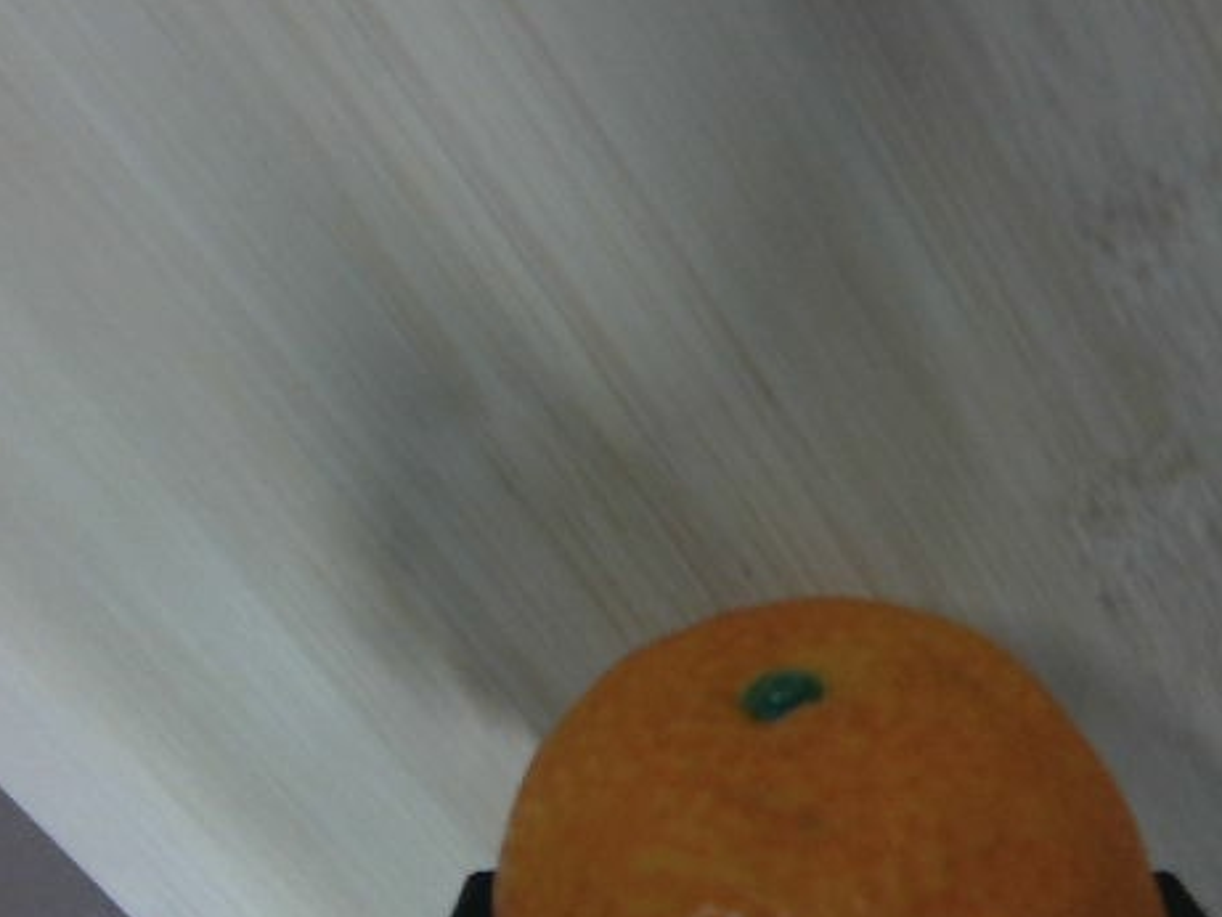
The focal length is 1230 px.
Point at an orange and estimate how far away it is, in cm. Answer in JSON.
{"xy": [823, 870], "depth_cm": 11.1}
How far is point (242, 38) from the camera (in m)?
0.155
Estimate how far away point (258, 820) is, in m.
0.190
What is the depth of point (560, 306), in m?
0.164
